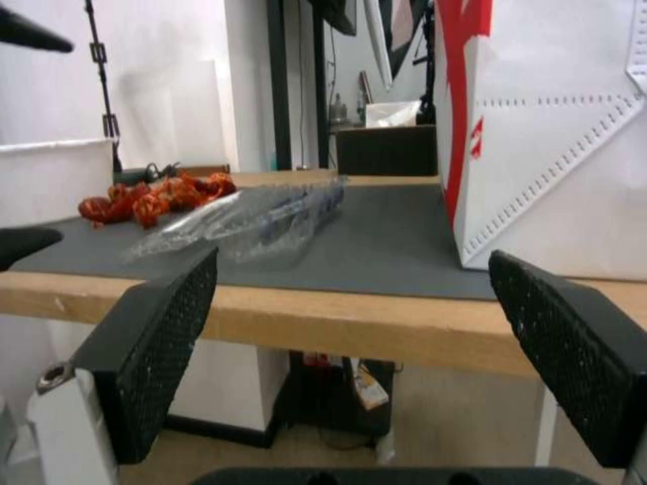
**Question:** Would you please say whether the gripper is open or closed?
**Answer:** Open

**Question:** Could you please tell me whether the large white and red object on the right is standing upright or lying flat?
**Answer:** Standing upright

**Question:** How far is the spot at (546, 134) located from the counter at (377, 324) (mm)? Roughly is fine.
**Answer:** approximately 151 mm

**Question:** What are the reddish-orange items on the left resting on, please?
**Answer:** A dark grey tabletop surface

